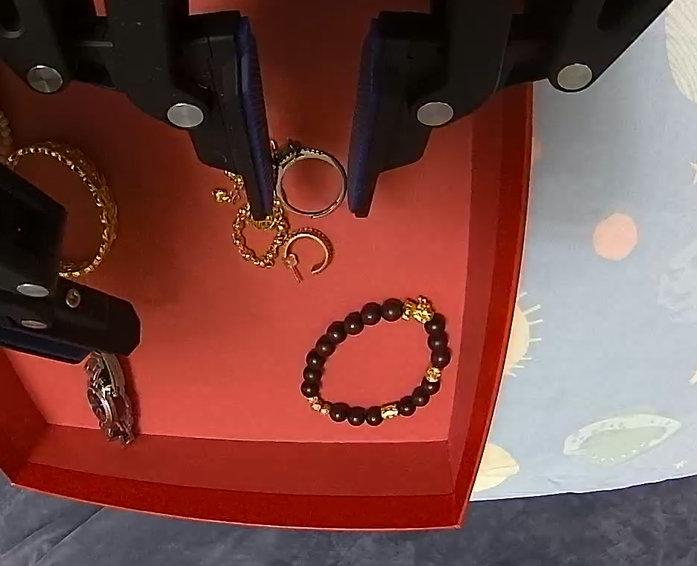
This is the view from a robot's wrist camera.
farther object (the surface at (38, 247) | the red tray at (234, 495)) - The red tray at (234, 495).
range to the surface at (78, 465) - 20.2 centimetres.
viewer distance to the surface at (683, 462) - 22.9 centimetres.
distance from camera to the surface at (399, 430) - 21.0 centimetres.
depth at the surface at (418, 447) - 20.9 centimetres.
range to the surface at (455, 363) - 18.6 centimetres.
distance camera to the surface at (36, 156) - 14.5 centimetres.
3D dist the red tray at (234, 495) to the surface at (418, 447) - 9.0 centimetres.
